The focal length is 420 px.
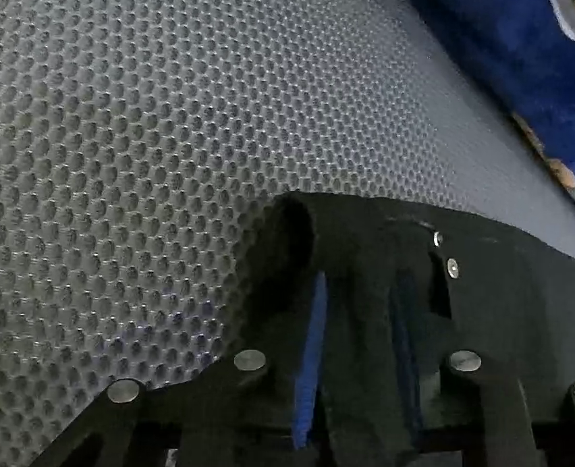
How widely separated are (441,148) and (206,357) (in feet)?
0.56

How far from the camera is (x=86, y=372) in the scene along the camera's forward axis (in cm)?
10.3

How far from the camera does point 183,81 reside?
5.20 inches

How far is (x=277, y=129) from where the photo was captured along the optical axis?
15.5 centimetres

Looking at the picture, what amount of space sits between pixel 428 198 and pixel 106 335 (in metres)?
0.17

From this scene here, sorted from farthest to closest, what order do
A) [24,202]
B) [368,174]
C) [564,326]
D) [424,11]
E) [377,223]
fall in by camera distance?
[564,326] > [424,11] > [368,174] > [377,223] > [24,202]

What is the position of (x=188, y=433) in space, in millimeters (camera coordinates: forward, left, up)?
(66, 18, -35)

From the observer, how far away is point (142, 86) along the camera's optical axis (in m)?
0.12

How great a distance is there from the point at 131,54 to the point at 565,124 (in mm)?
276

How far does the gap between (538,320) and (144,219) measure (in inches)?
10.01

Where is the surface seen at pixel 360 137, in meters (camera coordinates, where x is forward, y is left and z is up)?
(0.184, -0.033, 0.043)

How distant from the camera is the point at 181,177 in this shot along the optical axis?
0.426 ft

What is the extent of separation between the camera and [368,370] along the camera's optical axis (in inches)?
5.47

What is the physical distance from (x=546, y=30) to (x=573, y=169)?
0.16 meters

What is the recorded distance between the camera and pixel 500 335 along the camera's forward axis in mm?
211

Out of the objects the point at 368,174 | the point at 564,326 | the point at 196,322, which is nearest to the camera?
the point at 196,322

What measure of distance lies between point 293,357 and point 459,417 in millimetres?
36

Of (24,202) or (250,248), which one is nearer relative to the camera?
(24,202)

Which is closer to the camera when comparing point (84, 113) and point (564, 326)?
point (84, 113)

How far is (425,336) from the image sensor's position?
9.2 centimetres

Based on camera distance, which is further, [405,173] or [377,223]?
[405,173]

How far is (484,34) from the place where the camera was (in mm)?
204

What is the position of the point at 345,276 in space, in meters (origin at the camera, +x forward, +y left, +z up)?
(0.139, -0.019, -0.014)
